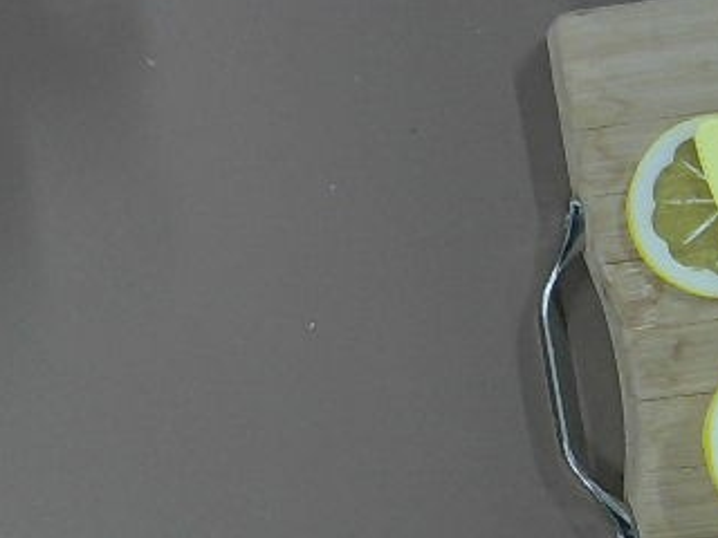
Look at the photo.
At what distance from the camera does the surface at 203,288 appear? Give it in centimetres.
35.9cm.
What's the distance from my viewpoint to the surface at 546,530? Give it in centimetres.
35.0cm.
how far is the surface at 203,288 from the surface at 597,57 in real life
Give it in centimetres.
15.2cm.
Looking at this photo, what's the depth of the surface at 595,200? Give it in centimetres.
34.9cm.
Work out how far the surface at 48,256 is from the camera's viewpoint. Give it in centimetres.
35.9cm.
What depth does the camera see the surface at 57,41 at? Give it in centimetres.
36.9cm.
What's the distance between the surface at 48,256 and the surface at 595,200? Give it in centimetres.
18.7cm.
